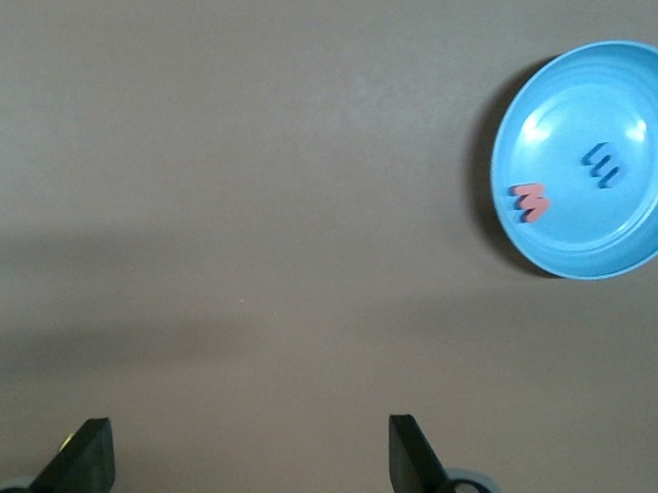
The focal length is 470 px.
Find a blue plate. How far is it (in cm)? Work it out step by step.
Position in the image: (580, 147)
Edges: (580, 47), (580, 278)
Size in the image = 278 - 47 = 231 px
Physical size ≈ 19.3 cm
Depth = focal length × physical size / size in the image = 470 × 19.3 / 231 = 39.3 cm
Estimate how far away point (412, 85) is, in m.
0.39
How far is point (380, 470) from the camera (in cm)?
45.1
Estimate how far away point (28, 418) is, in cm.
41.3
